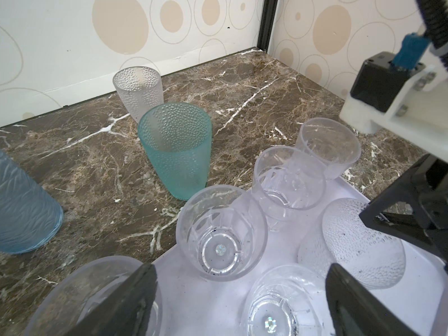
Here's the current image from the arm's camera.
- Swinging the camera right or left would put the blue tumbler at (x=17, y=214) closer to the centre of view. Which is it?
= left
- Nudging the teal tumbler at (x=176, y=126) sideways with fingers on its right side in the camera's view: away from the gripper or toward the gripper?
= away from the gripper
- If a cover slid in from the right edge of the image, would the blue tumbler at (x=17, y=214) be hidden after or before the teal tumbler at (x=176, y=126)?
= after
